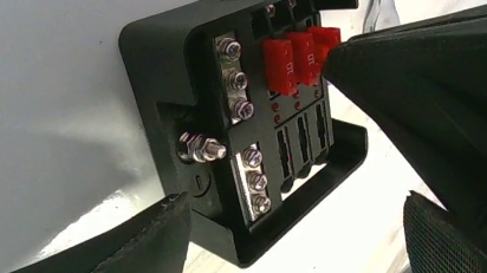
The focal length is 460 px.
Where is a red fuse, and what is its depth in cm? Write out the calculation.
Pixel: (279, 52)
Edge pixels: (276, 39), (283, 93)
Span in the image = sqrt((283 - 276)**2 + (93 - 39)**2) = 54 px
Real span ~ 1.8 cm
Distance = focal length * real span / span in the image = 460 * 1.8 / 54 = 15.3 cm
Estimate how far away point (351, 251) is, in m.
0.296
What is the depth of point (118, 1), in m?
0.139
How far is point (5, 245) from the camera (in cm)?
12.8
